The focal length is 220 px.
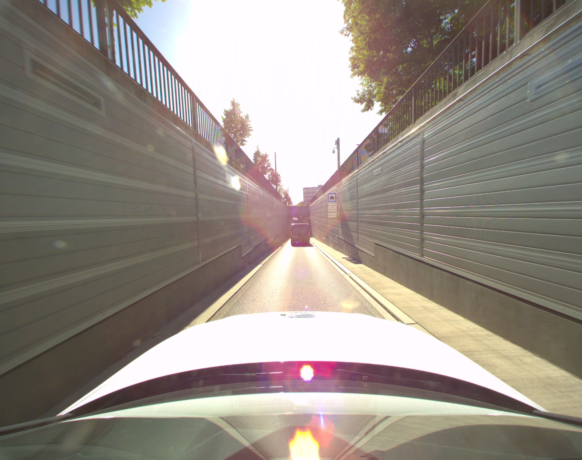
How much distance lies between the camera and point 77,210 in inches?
84.4

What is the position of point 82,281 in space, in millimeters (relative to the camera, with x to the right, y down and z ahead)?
(-2116, 517, 2168)

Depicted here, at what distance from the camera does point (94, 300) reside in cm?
229

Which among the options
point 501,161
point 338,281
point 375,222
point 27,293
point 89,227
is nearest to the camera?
point 27,293

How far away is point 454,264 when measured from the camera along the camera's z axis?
374 centimetres

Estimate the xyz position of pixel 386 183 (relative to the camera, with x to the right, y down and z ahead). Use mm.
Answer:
(2703, -1308, 6428)

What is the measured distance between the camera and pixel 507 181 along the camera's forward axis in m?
2.76

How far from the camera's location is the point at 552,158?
89.4 inches

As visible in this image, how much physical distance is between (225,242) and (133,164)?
12.6ft

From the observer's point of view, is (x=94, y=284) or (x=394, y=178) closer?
(x=94, y=284)

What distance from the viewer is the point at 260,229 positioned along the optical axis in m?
12.7

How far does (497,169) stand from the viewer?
2.89 metres

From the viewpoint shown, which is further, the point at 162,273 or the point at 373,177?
the point at 373,177

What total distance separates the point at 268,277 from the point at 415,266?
4315 mm

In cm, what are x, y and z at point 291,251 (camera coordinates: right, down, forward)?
(-29, 161, 1562)

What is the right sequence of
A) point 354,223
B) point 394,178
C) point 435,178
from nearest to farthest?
point 435,178, point 394,178, point 354,223

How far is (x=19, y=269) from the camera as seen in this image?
1684 millimetres

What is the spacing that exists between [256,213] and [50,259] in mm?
9981

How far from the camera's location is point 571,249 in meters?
2.14

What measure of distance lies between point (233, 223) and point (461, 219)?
6170mm

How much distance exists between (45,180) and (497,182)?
4.97m

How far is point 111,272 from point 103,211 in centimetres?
70

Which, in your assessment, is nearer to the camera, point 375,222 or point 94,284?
point 94,284
